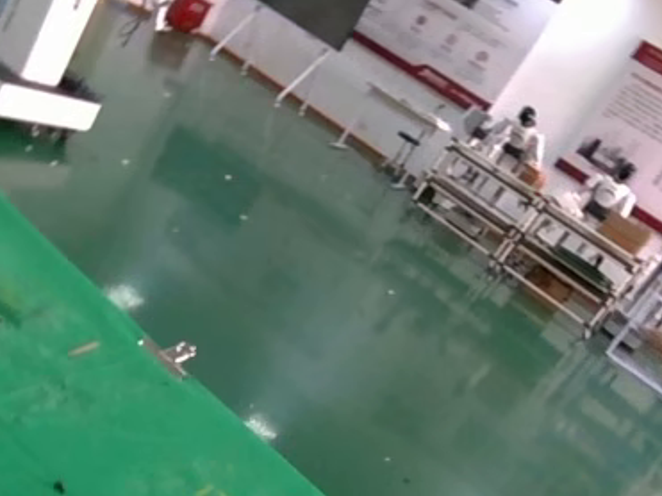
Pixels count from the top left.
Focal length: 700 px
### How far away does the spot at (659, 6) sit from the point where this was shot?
About 260.0 in.

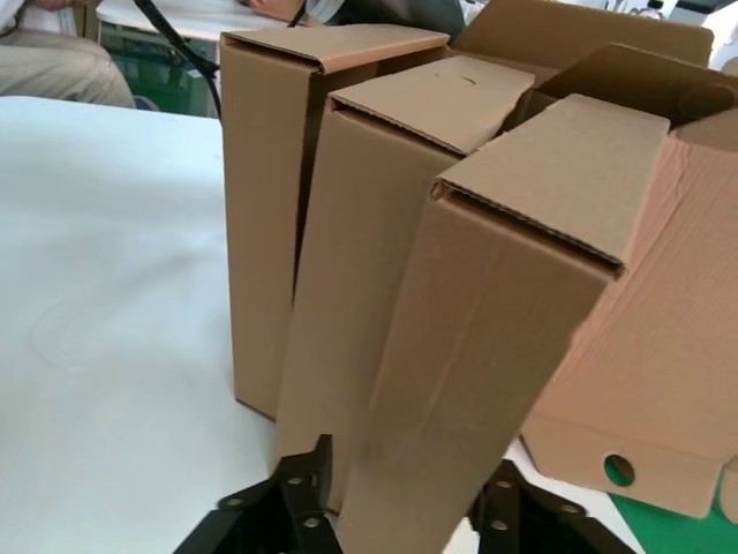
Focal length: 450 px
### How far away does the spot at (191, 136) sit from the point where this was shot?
About 26.1 in.

